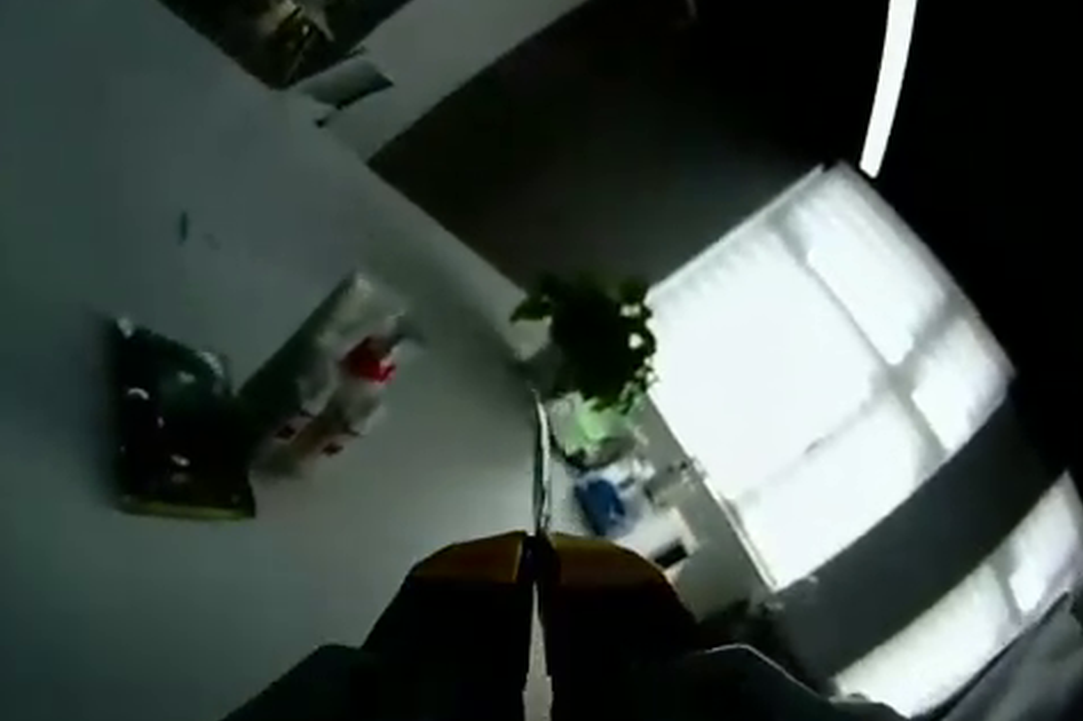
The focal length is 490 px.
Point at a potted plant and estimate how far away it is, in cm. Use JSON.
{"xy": [598, 355], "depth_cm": 111.6}
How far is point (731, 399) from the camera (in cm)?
234.0
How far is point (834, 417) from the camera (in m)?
2.097
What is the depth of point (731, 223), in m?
2.572
